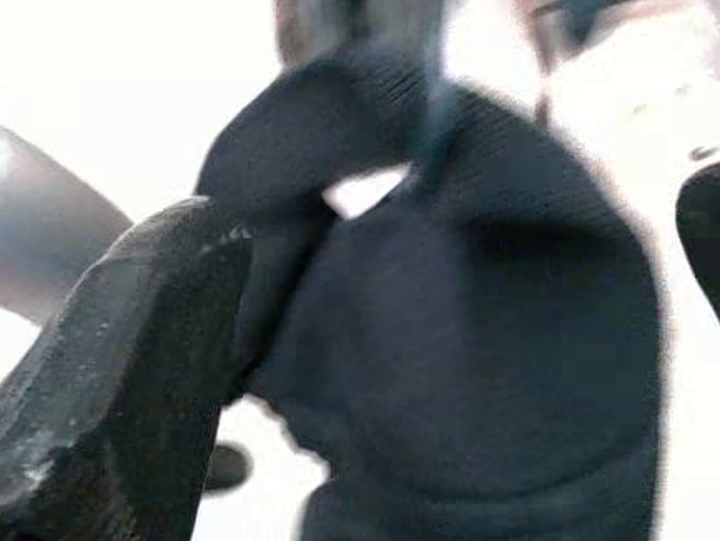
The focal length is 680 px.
1. What is the distance between the camera and the spot at pixel (210, 443)?
Somewhere near 88 millimeters.
2. Tell me the distance from the viewpoint to the spot at pixel (5, 270).
323 millimeters or so.
3. Which one is closer up, the spot at pixel (150, 243) or the spot at pixel (55, 242)?
The spot at pixel (150, 243) is closer to the camera.
